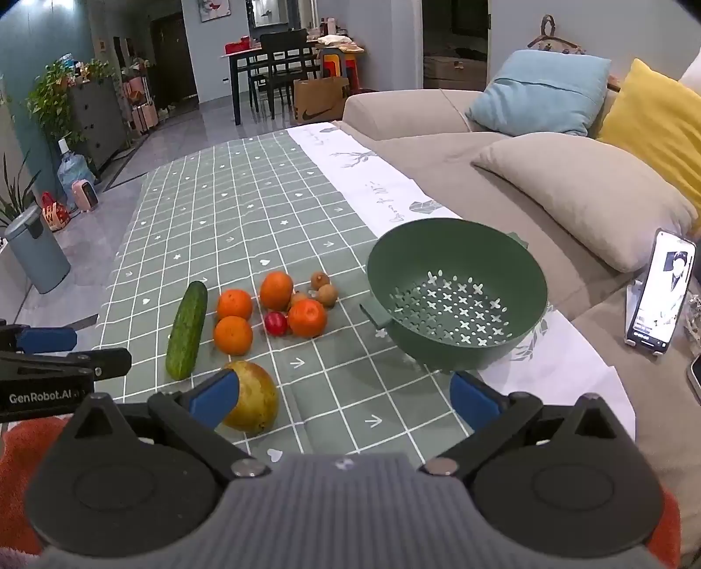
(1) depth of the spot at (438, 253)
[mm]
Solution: Depth: 408 mm.
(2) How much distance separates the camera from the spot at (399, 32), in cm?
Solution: About 183.7 cm.
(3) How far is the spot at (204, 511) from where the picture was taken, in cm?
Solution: Roughly 4.2 cm.
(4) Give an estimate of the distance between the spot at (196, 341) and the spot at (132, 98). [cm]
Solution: It comes to 527.1 cm.
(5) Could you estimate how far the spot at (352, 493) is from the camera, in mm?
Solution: I'd estimate 49 mm.
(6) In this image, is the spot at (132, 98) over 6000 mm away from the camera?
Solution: no
